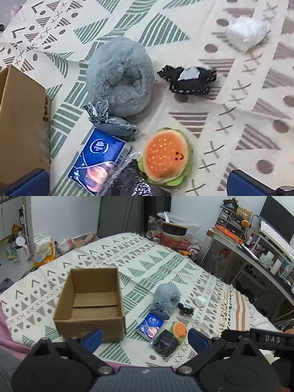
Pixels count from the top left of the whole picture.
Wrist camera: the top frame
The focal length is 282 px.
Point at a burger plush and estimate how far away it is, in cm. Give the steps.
Pixel: (165, 156)
Opposite edges: (155, 184), (181, 132)
Apparent span = √((181 - 155)² + (184 - 132)²) = 58 px
Physical span ≈ 5.9 cm
Depth = focal length × physical span / apparent span = 282 × 5.9 / 58 = 28.7 cm
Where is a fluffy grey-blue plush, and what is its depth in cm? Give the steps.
Pixel: (122, 81)
Opposite edges: (110, 114), (131, 39)
Apparent span = √((131 - 110)² + (114 - 39)²) = 78 px
Physical span ≈ 8.7 cm
Depth = focal length × physical span / apparent span = 282 × 8.7 / 78 = 31.5 cm
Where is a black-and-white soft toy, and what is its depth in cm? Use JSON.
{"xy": [188, 79], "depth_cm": 30.7}
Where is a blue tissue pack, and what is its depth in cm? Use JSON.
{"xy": [97, 160], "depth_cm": 31.2}
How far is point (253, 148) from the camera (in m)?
0.262
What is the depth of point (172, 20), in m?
0.393
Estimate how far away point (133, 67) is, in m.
0.300
